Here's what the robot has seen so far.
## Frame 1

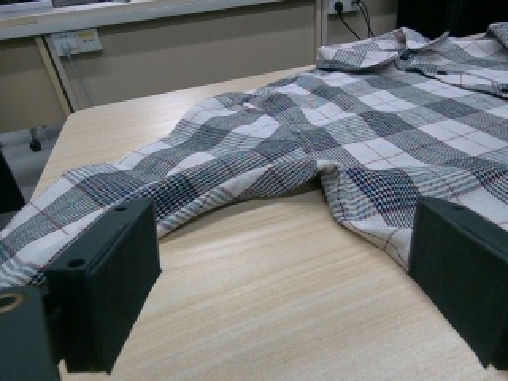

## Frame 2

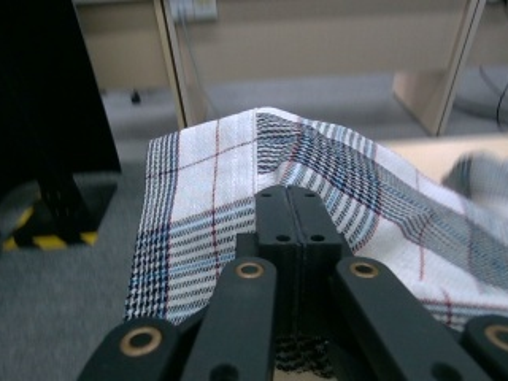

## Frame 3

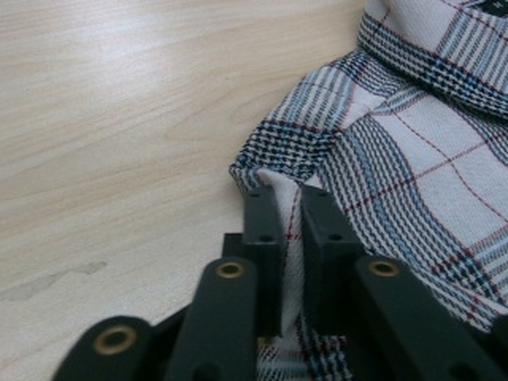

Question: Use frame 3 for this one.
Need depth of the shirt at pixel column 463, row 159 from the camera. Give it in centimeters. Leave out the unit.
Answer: 11.8

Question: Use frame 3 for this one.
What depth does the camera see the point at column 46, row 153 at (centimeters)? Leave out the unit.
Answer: 12.5

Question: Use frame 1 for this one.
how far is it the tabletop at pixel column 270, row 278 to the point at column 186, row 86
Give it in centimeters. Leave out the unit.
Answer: 154.3

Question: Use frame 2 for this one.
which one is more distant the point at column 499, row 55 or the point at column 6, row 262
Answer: point at column 499, row 55

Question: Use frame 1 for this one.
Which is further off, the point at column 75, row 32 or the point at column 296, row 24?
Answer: point at column 296, row 24

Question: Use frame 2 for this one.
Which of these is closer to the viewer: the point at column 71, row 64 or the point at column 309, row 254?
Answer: point at column 309, row 254

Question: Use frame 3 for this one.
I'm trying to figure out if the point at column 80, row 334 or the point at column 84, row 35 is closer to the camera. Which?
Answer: point at column 80, row 334

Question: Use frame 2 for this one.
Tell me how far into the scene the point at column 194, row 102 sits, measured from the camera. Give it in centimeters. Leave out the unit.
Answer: 163.4

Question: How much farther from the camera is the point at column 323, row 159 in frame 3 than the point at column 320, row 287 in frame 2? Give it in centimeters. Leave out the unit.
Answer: 2.9

